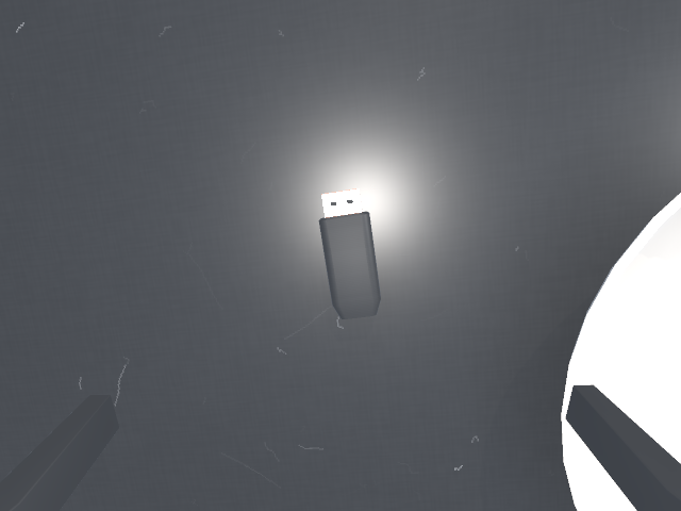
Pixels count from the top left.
**Question:** What's the camera's distance to the plug at pixel [349, 256]? Answer in a sentence.
**Answer:** The image puts the plug at pixel [349, 256] at a depth of 136 mm.

**Question:** pixel [247, 507] further from lens than pixel [636, 369]
**Answer:** Yes.

**Question:** What is the distance between pixel [443, 507] and the plug at pixel [349, 256], measured point to point? Answer in a sentence.
**Answer:** The vector from pixel [443, 507] to the plug at pixel [349, 256] has a length of 121 mm.

**Question:** In terms of distance from the camera, by what margin does pixel [121, 97] exceed pixel [586, 328]? Answer in a sentence.
**Answer:** Along the viewing axis, pixel [121, 97] lies beyond pixel [586, 328] by 36 mm.

**Question:** Is pixel [443, 507] less than 300 mm away from where the picture was taken?
**Answer:** Yes.

**Question:** How far is pixel [457, 219] from me, looking through this camera? Answer in a sentence.
**Answer:** The depth of pixel [457, 219] is 141 mm.

**Question:** Checking: how far is pixel [86, 131] from my camera right now? Answer in a sentence.
**Answer:** Pixel [86, 131] lies at roughly 146 mm from the camera.

